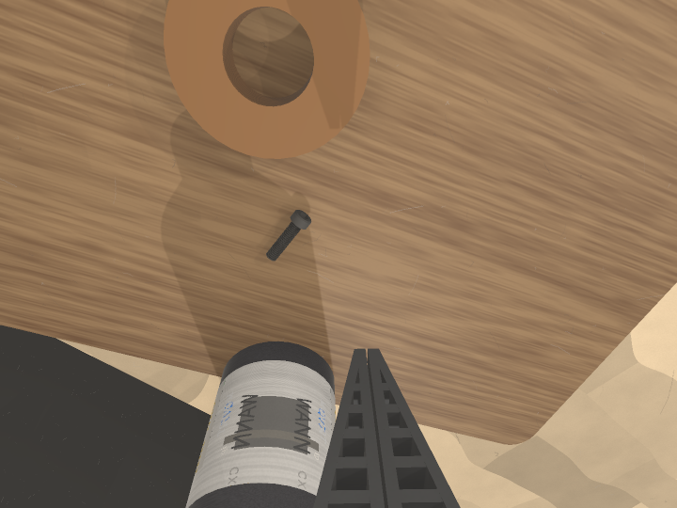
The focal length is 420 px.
Question: Given 50 centimetres, is the bottle at 267,430 nearer the camera than that?
Answer: yes

Question: distance camera the bolt at 289,233
Answer: 19.5 centimetres

Question: Pick the farther one: point 305,303 or point 226,2.
Answer: point 305,303

